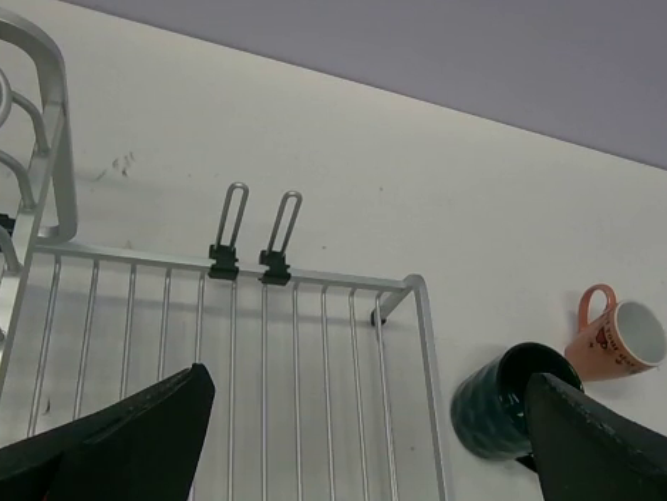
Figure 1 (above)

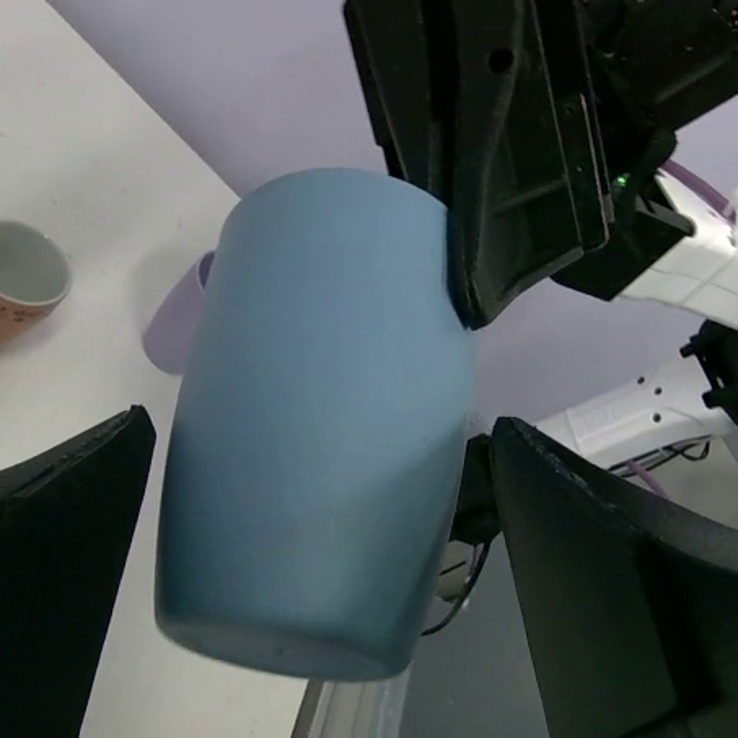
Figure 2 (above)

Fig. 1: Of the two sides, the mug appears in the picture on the right.
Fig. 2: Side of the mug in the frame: left.
